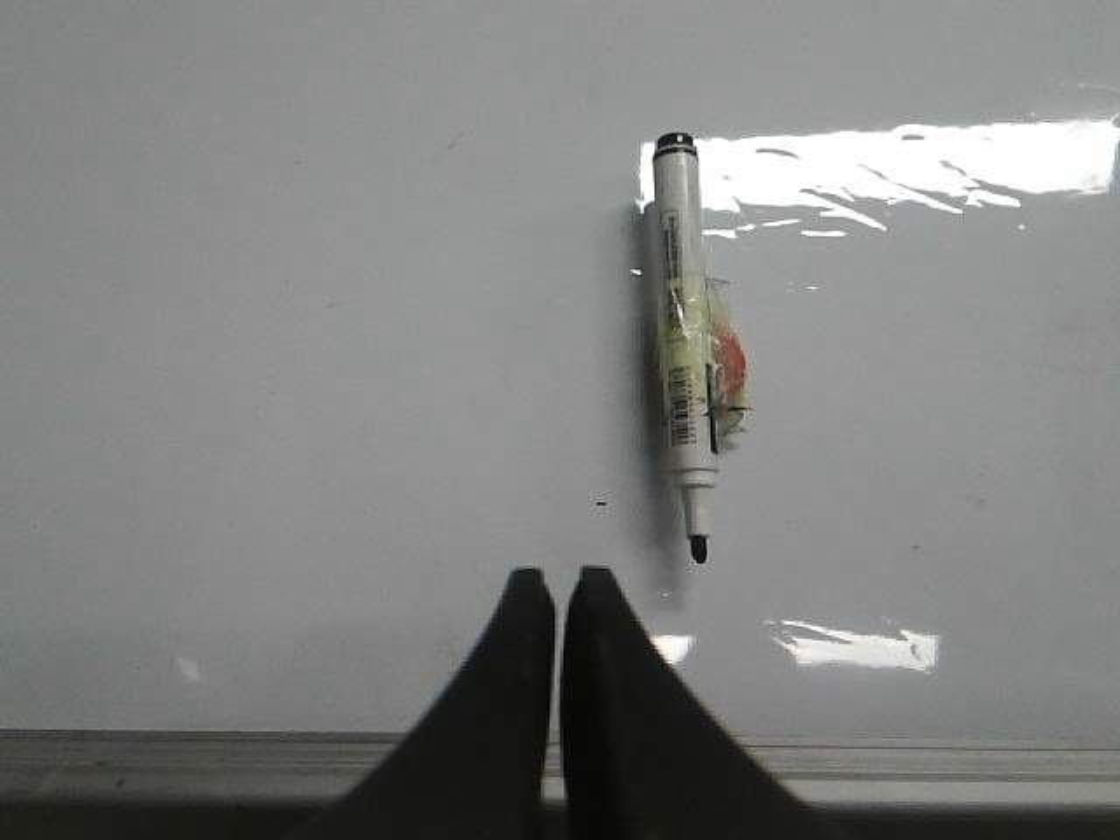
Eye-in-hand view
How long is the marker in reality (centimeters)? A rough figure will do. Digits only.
13

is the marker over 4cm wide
No.

